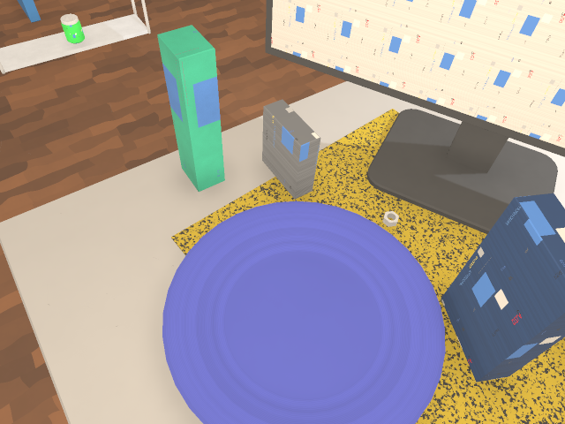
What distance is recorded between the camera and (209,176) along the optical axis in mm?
534

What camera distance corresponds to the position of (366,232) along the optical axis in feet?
1.621

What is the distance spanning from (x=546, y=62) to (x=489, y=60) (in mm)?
51

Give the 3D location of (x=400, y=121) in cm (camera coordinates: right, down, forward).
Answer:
(16.6, -12.7, 62.6)

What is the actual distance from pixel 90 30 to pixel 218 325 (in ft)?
6.456

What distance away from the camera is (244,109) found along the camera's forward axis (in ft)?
5.695

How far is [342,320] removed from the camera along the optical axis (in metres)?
0.444

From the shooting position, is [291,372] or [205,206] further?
[205,206]

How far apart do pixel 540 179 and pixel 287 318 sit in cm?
37.9

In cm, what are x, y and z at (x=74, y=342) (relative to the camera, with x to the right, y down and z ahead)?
(-19.7, 12.4, 42.3)

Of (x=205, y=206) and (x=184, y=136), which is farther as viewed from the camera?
(x=205, y=206)

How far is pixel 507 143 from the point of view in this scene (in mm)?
609

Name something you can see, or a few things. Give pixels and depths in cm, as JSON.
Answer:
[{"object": "plate", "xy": [303, 321], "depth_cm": 44.1}, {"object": "box", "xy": [290, 147], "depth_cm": 49.5}]

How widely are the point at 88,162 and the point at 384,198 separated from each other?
1.262 metres

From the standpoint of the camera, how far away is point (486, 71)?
0.472 metres

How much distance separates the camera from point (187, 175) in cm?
55.5

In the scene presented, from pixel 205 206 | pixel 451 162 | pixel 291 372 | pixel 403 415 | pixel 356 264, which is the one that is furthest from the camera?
pixel 451 162

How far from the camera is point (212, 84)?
43.9 centimetres
